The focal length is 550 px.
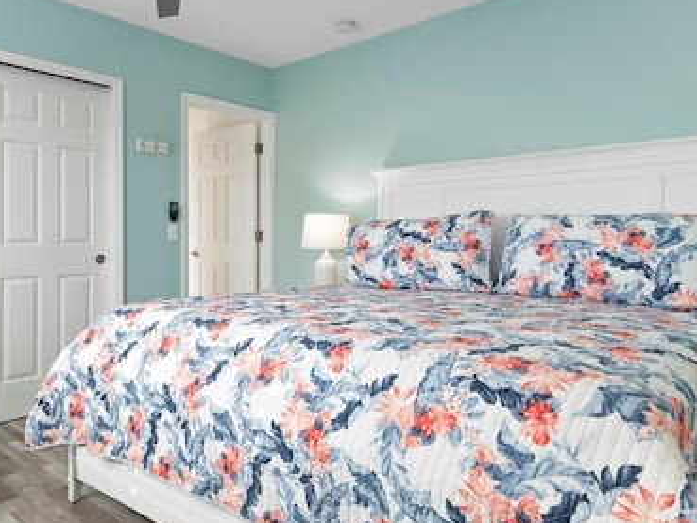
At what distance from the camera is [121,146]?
3.36 meters

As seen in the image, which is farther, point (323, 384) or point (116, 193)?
point (116, 193)

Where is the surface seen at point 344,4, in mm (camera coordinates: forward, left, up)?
(3282, 36, 1551)

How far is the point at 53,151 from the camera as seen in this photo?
10.0ft

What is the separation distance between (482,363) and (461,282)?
1.63 metres

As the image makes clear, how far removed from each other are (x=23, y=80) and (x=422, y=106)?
245 cm

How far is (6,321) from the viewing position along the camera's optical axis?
2.90 meters

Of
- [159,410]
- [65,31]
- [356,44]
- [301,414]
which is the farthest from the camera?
[356,44]

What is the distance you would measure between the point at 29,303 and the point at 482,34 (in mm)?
3121

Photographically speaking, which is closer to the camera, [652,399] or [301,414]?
[652,399]

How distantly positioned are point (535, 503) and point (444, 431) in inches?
7.8

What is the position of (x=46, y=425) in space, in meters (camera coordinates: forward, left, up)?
(1.96, 1.14, -0.62)

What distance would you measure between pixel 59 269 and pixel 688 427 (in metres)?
3.10

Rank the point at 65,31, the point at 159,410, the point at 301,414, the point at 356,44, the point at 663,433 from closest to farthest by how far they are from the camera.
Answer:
the point at 663,433 → the point at 301,414 → the point at 159,410 → the point at 65,31 → the point at 356,44

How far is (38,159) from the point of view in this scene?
299cm

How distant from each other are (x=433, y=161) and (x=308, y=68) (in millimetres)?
1344

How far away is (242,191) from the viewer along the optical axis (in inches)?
178

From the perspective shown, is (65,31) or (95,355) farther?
(65,31)

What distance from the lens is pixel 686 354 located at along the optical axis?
1467 mm

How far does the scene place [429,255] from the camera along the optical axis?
2.91 meters

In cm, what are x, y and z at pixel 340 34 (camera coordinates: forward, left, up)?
(377, 7, 157)

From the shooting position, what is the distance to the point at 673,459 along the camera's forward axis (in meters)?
0.99

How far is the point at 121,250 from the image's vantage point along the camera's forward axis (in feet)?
11.1
